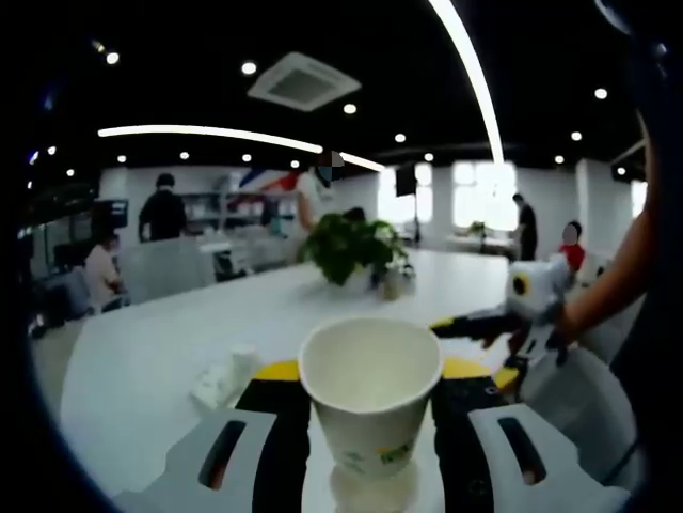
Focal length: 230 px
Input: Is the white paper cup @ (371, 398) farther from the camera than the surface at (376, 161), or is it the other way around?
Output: The surface at (376, 161) is further away.
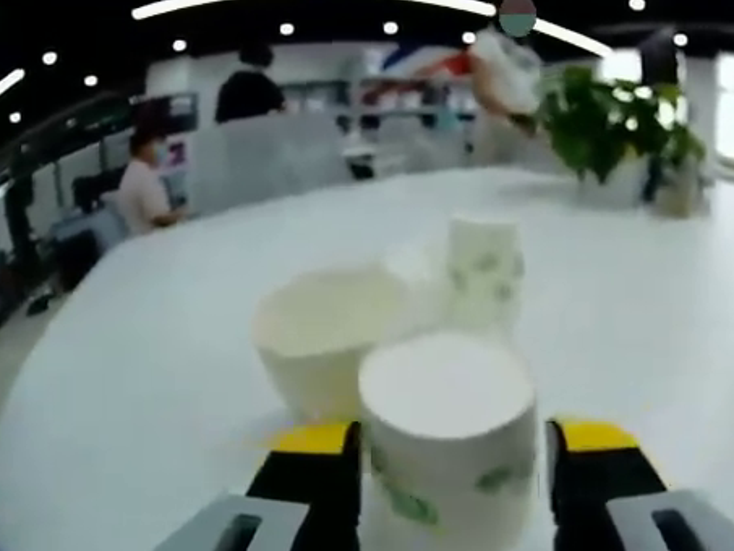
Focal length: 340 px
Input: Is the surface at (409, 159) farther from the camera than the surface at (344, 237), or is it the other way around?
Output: The surface at (409, 159) is further away.
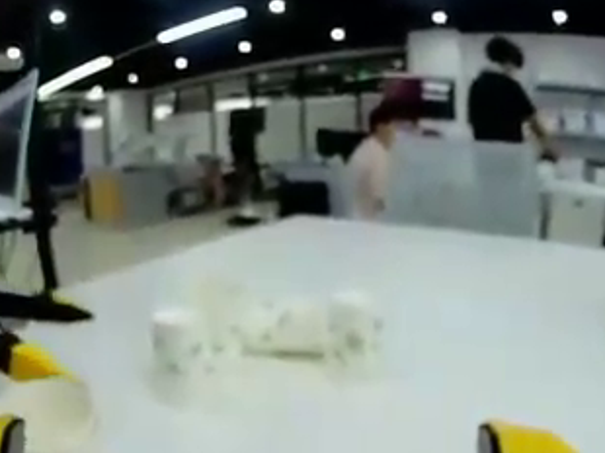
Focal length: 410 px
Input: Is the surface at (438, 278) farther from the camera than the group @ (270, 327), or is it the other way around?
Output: The surface at (438, 278) is further away.
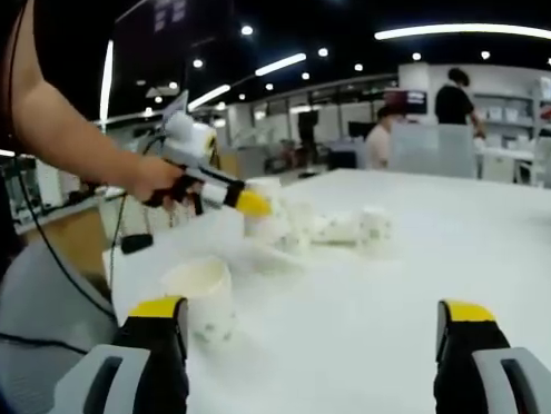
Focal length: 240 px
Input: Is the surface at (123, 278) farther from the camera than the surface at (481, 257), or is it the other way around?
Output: The surface at (123, 278) is further away.
